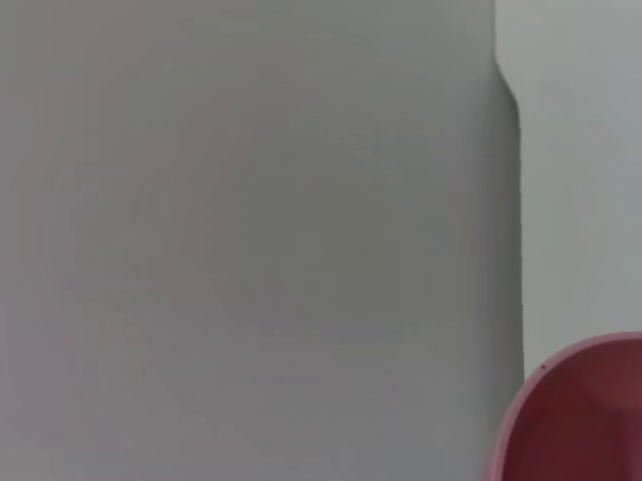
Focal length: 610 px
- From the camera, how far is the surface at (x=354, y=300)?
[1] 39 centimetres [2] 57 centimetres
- 1
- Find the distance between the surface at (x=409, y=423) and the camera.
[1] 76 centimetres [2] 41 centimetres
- 2
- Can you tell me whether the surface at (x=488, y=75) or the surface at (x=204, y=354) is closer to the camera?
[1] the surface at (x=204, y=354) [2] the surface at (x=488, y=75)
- 1
